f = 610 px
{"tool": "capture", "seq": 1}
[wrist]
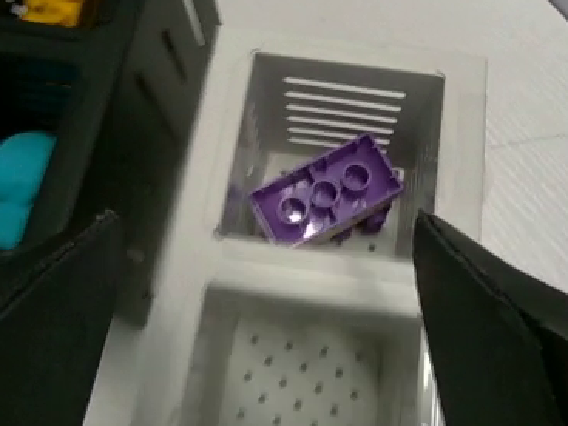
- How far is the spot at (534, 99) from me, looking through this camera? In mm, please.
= 363
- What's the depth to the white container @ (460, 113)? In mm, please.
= 222
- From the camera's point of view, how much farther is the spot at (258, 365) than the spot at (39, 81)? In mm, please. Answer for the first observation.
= 49
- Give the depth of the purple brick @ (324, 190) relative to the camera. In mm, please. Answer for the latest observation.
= 272
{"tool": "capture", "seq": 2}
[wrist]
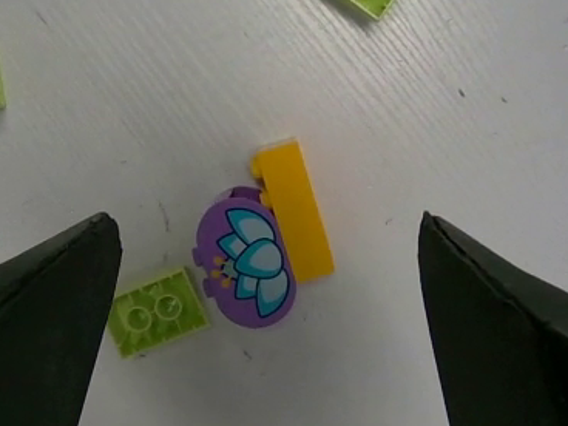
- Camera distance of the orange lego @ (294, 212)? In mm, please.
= 277
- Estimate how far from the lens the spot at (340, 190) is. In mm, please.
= 306
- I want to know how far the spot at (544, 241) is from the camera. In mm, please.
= 312
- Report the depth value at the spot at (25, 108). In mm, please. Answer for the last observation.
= 298
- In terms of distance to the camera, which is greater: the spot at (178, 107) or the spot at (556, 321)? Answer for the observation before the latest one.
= spot at (178, 107)
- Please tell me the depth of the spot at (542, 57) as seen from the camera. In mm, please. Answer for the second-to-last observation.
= 371
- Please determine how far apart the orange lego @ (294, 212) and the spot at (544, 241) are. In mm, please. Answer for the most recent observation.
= 135
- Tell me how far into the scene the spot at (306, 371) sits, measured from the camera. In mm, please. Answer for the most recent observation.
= 328
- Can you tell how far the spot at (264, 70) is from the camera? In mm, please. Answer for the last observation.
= 293
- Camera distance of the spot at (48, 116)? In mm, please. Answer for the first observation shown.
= 297
